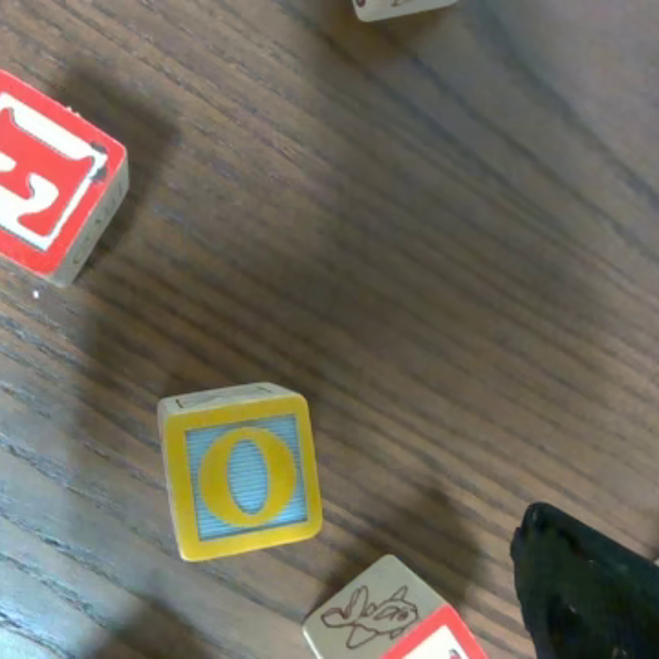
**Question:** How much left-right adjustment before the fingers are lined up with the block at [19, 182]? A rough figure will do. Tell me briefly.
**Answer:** From here, 4cm left.

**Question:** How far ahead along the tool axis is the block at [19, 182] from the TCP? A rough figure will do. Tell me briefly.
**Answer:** 4cm ahead.

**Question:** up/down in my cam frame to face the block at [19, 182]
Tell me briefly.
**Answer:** Nudge it up.

